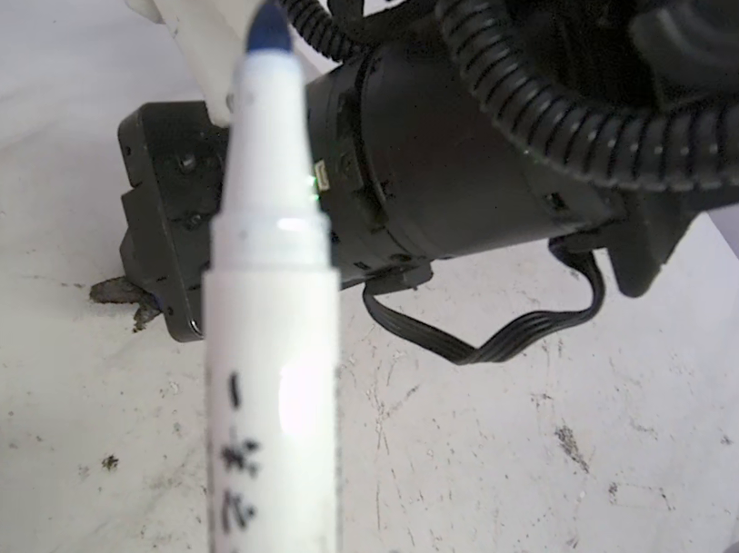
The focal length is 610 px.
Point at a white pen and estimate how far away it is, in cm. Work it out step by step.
Location: (268, 279)
Opposite edges: (209, 458), (336, 456)
Size in pixels = √((336 - 209)² + (458 - 456)²) = 127 px
Physical size ≈ 1.3 cm
Depth = focal length × physical size / size in pixels = 610 × 1.3 / 127 = 6.2 cm
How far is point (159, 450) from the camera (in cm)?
24.6
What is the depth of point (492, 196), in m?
0.130
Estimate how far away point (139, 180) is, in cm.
18.1
